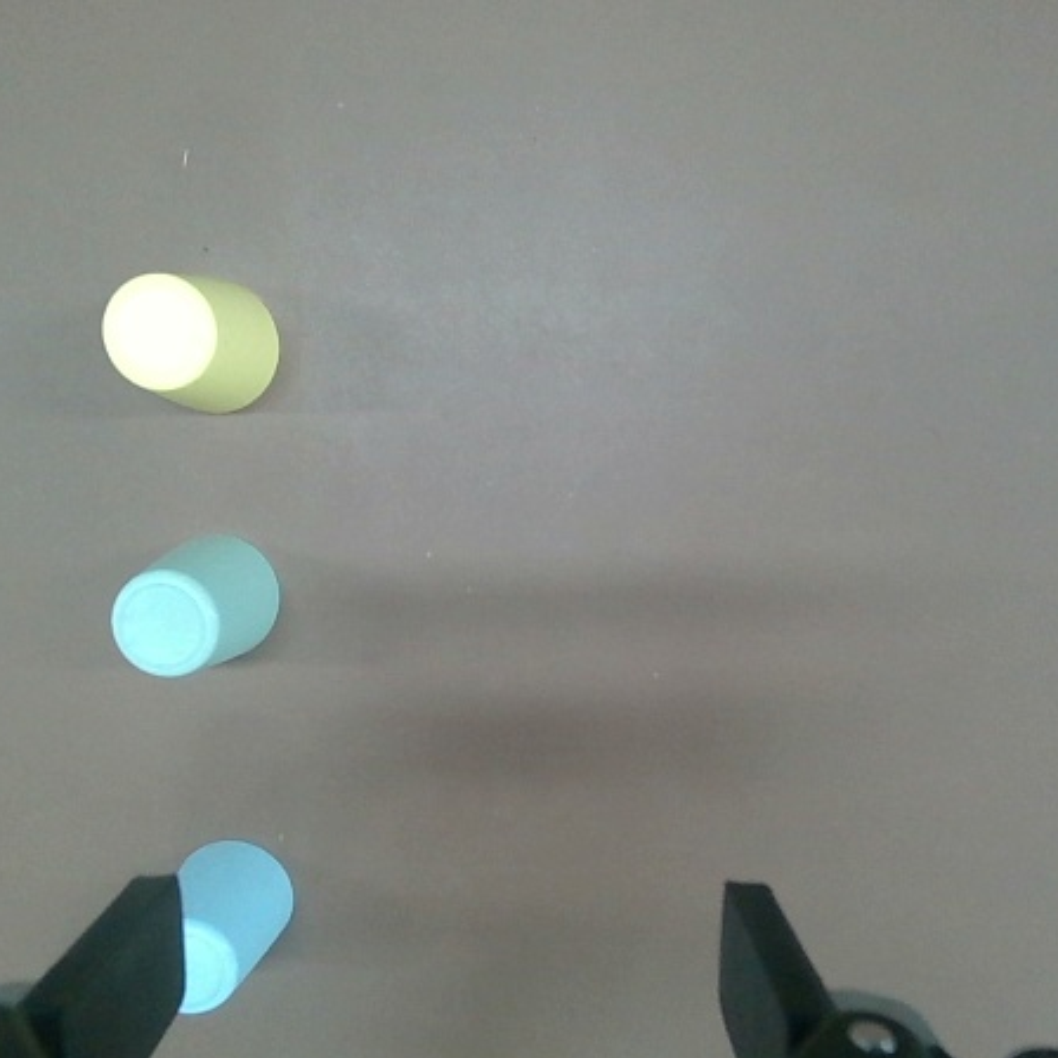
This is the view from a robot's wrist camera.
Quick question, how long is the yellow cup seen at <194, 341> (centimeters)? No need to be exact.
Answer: I'd put the yellow cup seen at <194, 341> at 10 cm.
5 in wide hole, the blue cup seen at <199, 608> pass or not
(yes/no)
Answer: yes
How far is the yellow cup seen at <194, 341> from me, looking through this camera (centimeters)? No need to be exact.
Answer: Roughly 45 cm from the viewpoint.
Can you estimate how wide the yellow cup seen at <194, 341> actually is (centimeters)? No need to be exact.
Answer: Probably around 7 cm.
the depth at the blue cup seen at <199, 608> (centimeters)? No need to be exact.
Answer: I'd say 46 cm.
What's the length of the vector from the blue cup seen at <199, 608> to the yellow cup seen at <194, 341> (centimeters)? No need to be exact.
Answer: 13 cm
